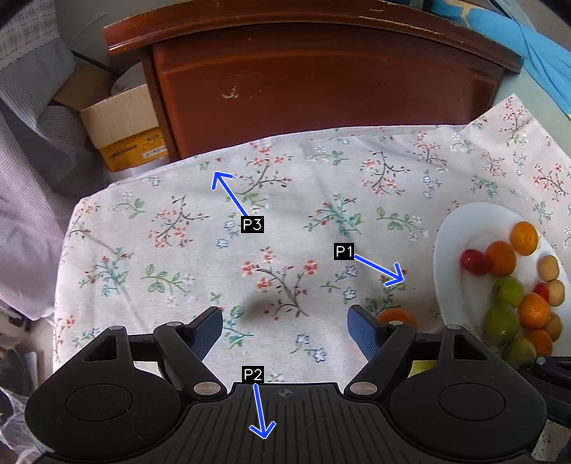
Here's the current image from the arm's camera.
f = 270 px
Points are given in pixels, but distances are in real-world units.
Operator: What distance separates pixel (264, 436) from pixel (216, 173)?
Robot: Close to 24.1cm.
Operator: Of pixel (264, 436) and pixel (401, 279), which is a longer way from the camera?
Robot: Pixel (401, 279) is farther.
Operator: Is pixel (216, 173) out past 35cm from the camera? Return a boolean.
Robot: false
